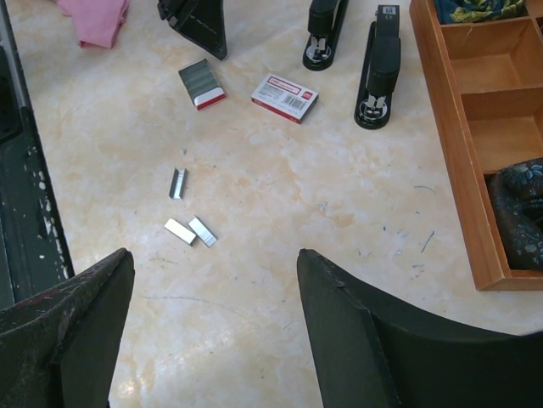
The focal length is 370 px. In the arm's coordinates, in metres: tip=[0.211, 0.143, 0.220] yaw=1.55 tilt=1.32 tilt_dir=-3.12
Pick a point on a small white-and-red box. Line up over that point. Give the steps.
Small white-and-red box: at (280, 93)
Where the gripper would land: (261, 327)
Error right in the image ≈ 0.035 m
Error up in the image ≈ 0.254 m
Image right, in the arm's axes = (cos(yaw), sin(yaw)) = (cos(1.55), sin(1.55)) = (0.021, 1.000)
Image up, in the arm's axes = (-sin(yaw), cos(yaw)) = (-1.000, 0.021)
Move = error right × image right + error up × image up = 0.035 × (0.021, 1.000) + 0.254 × (-1.000, 0.021) = (-0.253, 0.040) m
New position = tip + move = (0.211, 0.143) + (-0.253, 0.040) = (-0.042, 0.183) m
Distance to move = √((-0.253)² + 0.040²) = 0.256 m
Lined up before moving (within 0.02 m)? 0.256 ≥ 0.02, so no
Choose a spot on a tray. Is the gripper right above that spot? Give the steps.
Tray: at (510, 112)
Where the gripper would land: (261, 327)
Error right in the image ≈ 0.256 m
Error up in the image ≈ 0.191 m
Image right, in the arm's axes = (cos(yaw), sin(yaw)) = (cos(1.55), sin(1.55)) = (0.021, 1.000)
Image up, in the arm's axes = (-sin(yaw), cos(yaw)) = (-1.000, 0.021)
Move = error right × image right + error up × image up = 0.256 × (0.021, 1.000) + 0.191 × (-1.000, 0.021) = (-0.186, 0.260) m
New position = tip + move = (0.211, 0.143) + (-0.186, 0.260) = (0.025, 0.403) m
Distance to move = √((-0.186)² + 0.260²) = 0.320 m
Lined up (within 0.02 m)? 0.320 ≥ 0.02, so no
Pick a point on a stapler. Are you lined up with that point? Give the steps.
Stapler: at (325, 50)
Where the gripper would land: (261, 327)
Error right in the image ≈ 0.092 m
Error up in the image ≈ 0.309 m
Image right, in the arm's axes = (cos(yaw), sin(yaw)) = (cos(1.55), sin(1.55)) = (0.021, 1.000)
Image up, in the arm's axes = (-sin(yaw), cos(yaw)) = (-1.000, 0.021)
Move = error right × image right + error up × image up = 0.092 × (0.021, 1.000) + 0.309 × (-1.000, 0.021) = (-0.307, 0.098) m
New position = tip + move = (0.211, 0.143) + (-0.307, 0.098) = (-0.096, 0.241) m
Distance to move = √((-0.307)² + 0.098²) = 0.322 m
Lined up (within 0.02 m)? 0.322 ≥ 0.02, so no
